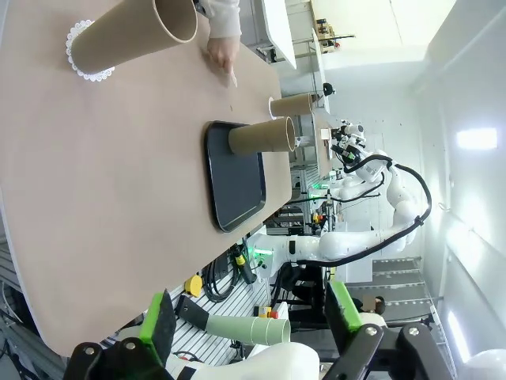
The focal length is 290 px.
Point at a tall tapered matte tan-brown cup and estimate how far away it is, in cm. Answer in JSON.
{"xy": [274, 134], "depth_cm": 66.6}
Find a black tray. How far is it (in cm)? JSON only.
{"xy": [236, 177], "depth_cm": 75.6}
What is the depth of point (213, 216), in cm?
63.9
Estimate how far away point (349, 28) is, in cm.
426.0
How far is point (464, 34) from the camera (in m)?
2.427
